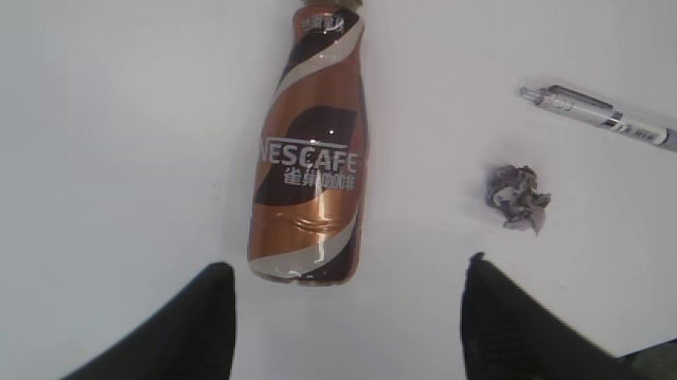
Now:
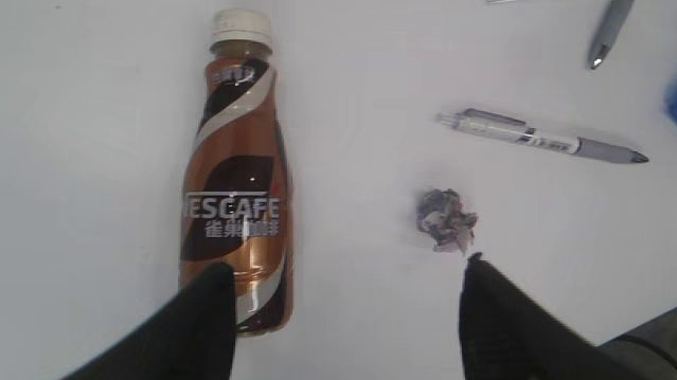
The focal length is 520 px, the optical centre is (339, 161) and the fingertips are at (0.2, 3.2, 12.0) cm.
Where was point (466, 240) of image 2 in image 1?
[540, 220]
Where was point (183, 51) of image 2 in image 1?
out of view
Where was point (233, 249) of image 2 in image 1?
[308, 199]
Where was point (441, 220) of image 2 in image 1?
[514, 197]
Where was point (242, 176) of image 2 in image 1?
[321, 128]
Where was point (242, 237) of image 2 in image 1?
[317, 189]
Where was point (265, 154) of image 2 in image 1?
[348, 107]
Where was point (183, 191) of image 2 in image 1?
[263, 136]
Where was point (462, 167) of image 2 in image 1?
[541, 146]
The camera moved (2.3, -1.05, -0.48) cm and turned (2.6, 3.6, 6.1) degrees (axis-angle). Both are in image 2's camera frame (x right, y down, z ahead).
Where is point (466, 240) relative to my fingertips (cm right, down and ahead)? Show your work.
Same point in image 1: (540, 220)
Lens distortion: small
With the camera's turn undone = (540, 220) rotated by (-2.6, -3.6, -6.1) degrees = (511, 223)
Shift in x = 511 − 466 = 45 px
Pixels from centre = 511 − 339 = 172 px
Depth = (focal length × move right − pixels from centre × move ahead) / shift = (520 × 2.3 − 172 × (-0.48)) / 45 = (1196 − (-82.56)) / 45 = 1278.56 / 45 = 28.4 cm
Right of the camera = (x − centre x) × depth / focal length = (466 − 339) × 28.4 / 520 = 6.9 cm
Down from the camera = (y − centre y) × depth / focal length = (240 − 161) × 28.4 / 520 = 4.3 cm
Offset = (right, down, depth) − fingertips = (6.9, 4.3, 28.4) − (0.2, 3.2, 12.0) = (6.7, 1.1, 16.4) cm
Between the fingers? no
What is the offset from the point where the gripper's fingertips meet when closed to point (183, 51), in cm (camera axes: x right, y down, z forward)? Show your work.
Same point in image 1: out of view, so can't triangulate
Depth ≈ 30.3 cm
Right of the camera = (x − centre x) × depth / focal length = (183 − 339) × 30.3 / 520 = -9.1 cm
Down from the camera = (y − centre y) × depth / focal length = (51 − 161) × 30.3 / 520 = -6.4 cm
Offset = (right, down, depth) − fingertips = (-9.1, -6.4, 30.3) − (0.2, 3.2, 12.0) = (-9.3, -9.6, 18.3) cm
Between the fingers? no
